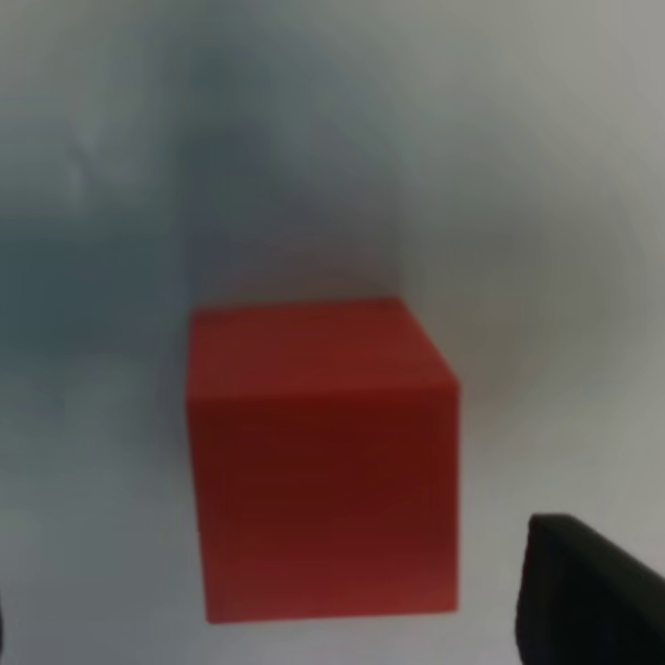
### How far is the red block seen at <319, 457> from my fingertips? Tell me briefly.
About 1.4 centimeters from the red block seen at <319, 457>.

